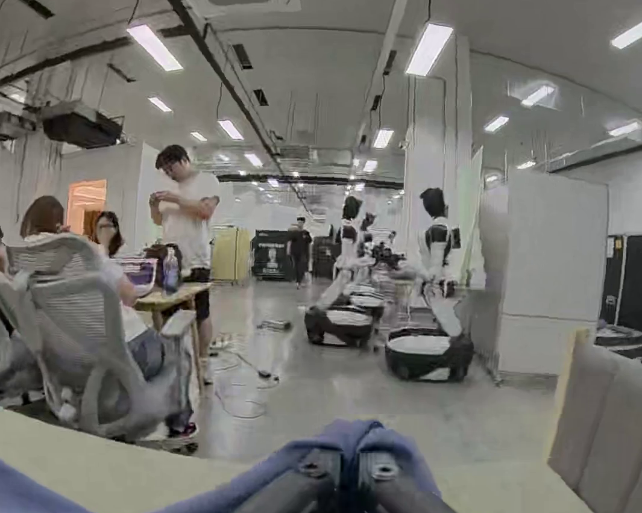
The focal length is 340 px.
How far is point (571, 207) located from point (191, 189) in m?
2.907

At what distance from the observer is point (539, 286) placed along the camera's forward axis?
239.1 centimetres

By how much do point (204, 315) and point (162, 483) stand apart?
1.754m

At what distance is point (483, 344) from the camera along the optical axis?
9.180ft

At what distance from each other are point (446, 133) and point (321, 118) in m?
3.577

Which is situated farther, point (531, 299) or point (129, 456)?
point (531, 299)

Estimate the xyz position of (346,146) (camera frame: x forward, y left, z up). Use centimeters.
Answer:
(819.7, -59.5, 271.5)

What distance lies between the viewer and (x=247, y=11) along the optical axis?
2.708 metres

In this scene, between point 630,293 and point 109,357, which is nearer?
point 109,357

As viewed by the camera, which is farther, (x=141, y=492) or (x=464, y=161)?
(x=464, y=161)

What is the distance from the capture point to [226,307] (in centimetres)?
504.6

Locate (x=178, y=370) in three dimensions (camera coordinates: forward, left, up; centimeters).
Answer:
(119.2, 55.1, -41.8)

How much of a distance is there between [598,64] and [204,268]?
7217mm

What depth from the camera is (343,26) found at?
521.5 centimetres

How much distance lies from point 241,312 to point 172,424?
11.904 ft

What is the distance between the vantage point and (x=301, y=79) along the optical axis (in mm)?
6902

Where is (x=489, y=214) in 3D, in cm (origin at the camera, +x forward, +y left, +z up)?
(295.9, -156.4, 42.7)

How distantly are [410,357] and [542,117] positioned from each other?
6.403 meters

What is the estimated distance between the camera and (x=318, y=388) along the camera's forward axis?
232.4cm

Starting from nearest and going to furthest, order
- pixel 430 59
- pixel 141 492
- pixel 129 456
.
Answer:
1. pixel 141 492
2. pixel 129 456
3. pixel 430 59

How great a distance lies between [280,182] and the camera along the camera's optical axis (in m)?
7.878

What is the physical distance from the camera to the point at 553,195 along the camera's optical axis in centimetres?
233.3

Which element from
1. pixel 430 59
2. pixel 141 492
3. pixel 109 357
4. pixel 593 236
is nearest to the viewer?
pixel 141 492
